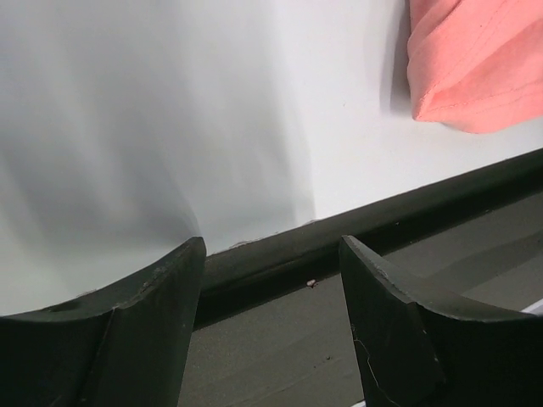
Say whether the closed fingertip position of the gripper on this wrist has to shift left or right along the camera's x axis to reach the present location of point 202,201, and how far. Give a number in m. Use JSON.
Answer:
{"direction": "left", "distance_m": 0.030}

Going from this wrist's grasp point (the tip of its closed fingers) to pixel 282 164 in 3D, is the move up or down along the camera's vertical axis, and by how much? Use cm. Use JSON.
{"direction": "up", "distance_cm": 3.6}

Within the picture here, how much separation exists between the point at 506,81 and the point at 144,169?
0.19m

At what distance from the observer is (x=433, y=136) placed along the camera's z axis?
18.8 centimetres

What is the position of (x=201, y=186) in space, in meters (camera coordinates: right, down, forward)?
(-0.032, -0.007, 0.144)

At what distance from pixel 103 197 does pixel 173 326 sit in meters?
0.06

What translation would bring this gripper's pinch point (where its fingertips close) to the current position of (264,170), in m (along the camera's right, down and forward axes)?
(-0.003, -0.033, 0.004)

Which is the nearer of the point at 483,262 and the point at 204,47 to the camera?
the point at 204,47

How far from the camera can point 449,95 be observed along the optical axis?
162 mm

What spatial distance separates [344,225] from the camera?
7.42 inches

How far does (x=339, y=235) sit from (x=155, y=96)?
12.2cm

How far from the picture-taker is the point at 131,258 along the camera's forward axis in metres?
0.14

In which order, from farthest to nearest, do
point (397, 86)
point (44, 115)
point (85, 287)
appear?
point (397, 86) > point (85, 287) > point (44, 115)

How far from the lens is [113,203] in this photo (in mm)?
132

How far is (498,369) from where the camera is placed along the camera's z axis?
49 mm

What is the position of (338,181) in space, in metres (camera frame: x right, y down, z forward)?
(0.033, -0.012, 0.172)

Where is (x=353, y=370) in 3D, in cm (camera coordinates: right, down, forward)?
(5.4, 11.4, 22.2)

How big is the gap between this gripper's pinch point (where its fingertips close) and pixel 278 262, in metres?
0.03

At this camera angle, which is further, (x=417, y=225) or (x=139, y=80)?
(x=417, y=225)

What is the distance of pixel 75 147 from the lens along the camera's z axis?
0.394 feet

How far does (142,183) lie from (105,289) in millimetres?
57

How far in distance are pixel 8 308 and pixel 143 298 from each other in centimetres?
9.0

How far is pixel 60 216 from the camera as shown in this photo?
0.412 ft

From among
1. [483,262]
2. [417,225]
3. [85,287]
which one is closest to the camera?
[85,287]

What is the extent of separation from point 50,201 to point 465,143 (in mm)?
221

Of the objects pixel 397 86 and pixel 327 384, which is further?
pixel 327 384

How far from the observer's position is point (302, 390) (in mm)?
208
